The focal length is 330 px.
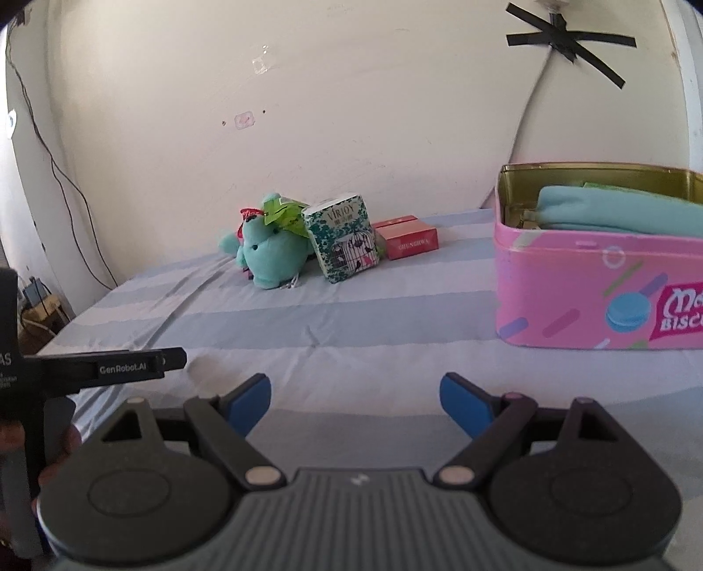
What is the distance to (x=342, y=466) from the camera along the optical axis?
14.0 cm

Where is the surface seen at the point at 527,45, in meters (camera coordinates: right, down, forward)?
(0.231, -0.354, 0.301)

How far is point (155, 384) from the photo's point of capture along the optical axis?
23.3 cm

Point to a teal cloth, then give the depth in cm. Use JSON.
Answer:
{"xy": [615, 211], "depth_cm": 18.9}

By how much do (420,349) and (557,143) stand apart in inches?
15.47

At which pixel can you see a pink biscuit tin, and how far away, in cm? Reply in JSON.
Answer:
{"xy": [585, 286], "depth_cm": 13.9}

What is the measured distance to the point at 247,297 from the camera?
34.0cm

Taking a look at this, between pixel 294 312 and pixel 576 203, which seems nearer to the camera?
pixel 576 203

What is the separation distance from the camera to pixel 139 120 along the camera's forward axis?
0.459 metres

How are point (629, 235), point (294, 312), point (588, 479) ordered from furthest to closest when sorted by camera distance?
1. point (294, 312)
2. point (629, 235)
3. point (588, 479)

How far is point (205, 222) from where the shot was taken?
551 mm

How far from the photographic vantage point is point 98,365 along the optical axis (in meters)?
0.141

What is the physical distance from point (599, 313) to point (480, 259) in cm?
15.6

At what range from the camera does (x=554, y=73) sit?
1.022ft

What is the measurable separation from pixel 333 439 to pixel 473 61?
46.7 cm

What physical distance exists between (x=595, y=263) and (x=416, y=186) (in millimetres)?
355

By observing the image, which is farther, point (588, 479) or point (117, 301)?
point (117, 301)

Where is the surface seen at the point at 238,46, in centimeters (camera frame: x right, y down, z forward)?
(-19.0, -40.3, 37.1)

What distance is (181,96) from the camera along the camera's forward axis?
0.427m
